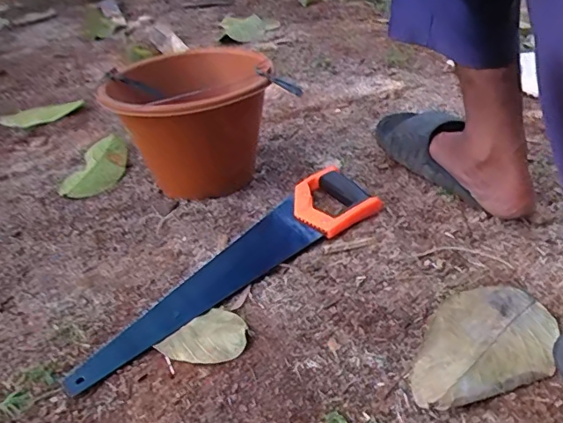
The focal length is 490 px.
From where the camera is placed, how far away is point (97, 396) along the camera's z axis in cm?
46.2

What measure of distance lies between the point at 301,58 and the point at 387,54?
0.23 metres

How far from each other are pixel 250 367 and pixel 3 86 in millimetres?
1219

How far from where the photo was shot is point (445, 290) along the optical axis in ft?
1.79

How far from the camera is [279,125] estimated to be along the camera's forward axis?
3.156ft

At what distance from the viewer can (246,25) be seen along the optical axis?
5.319ft

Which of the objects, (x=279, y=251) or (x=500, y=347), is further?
(x=279, y=251)

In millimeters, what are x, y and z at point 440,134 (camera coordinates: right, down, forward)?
(230, -111, 711)

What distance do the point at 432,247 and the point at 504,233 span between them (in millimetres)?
107

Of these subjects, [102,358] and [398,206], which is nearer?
[102,358]

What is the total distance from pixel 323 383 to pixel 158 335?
0.586 ft

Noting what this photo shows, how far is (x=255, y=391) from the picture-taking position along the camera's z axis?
451mm

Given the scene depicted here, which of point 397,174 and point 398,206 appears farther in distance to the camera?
point 397,174

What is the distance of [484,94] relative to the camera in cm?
60.9

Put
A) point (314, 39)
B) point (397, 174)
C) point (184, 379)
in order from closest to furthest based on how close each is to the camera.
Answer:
point (184, 379) < point (397, 174) < point (314, 39)

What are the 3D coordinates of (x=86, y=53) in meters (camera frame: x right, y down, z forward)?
(-0.624, -0.506, 1.573)

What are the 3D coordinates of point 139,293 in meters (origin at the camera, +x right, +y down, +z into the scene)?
(-0.166, 0.095, 0.573)

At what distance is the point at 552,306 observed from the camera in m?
0.52

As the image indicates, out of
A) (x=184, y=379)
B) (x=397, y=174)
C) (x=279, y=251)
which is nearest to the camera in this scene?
(x=184, y=379)

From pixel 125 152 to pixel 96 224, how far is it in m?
0.21

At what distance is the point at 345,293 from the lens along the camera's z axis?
21.80 inches

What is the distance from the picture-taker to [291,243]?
2.042 feet

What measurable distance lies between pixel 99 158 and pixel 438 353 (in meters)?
0.64
